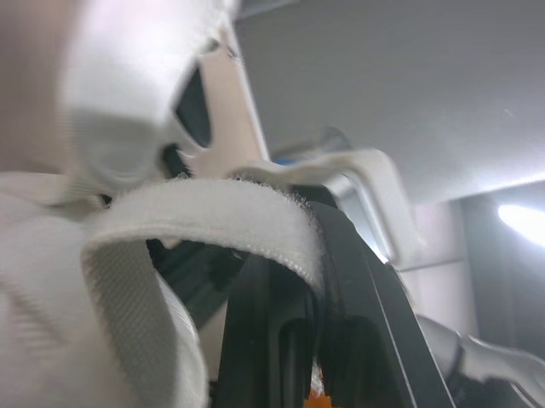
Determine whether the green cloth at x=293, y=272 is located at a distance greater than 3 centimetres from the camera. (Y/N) The camera can't see the green cloth from here.
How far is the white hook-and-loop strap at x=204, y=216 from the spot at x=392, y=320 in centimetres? 3.6 centimetres
